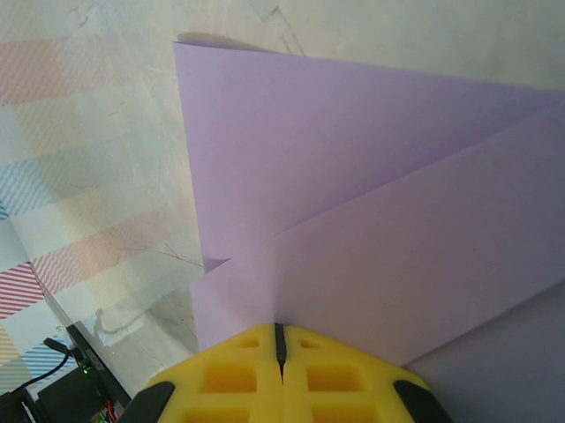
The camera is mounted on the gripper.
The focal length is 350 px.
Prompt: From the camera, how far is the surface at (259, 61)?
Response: Approx. 6.2 centimeters.

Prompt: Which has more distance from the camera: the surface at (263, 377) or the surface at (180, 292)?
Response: The surface at (180, 292).

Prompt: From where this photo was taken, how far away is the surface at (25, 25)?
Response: Approx. 14.1 centimeters.

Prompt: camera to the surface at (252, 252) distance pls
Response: Approx. 8.8 centimeters.

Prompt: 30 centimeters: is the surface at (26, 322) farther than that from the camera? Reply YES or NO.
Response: YES.

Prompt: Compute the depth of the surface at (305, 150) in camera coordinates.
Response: Approx. 6.3 centimeters.

